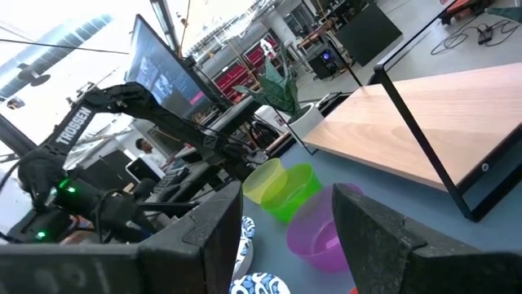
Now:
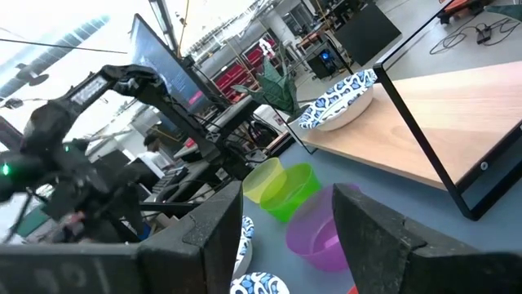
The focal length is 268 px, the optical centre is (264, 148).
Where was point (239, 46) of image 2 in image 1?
[240, 46]
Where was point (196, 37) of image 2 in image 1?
[197, 38]
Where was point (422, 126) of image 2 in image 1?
[423, 128]
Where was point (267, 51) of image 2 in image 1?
[268, 52]
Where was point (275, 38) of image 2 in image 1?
[276, 39]
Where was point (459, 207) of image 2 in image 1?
[460, 208]
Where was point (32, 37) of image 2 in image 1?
[33, 37]
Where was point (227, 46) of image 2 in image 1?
[228, 47]
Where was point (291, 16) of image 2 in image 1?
[292, 17]
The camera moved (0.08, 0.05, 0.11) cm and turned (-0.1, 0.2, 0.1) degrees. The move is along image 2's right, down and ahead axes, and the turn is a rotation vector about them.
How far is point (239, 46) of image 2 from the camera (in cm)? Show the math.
Match in image 1: (240, 46)
Lens distortion: small
Corrected for the turn = (240, 46) rotated by (0.1, -0.2, -0.1) degrees = (239, 45)
Shift in y = 45 - 46 = -1 px, too small to triangulate
Estimated depth ≈ 378.7 cm
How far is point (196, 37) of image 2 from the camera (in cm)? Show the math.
Match in image 1: (197, 38)
Lens distortion: small
Corrected for the turn = (197, 38) rotated by (0.1, -0.2, -0.1) degrees = (196, 37)
Shift in x = 196 - 196 = 0 px, too small to triangulate
Estimated depth ≈ 371.7 cm
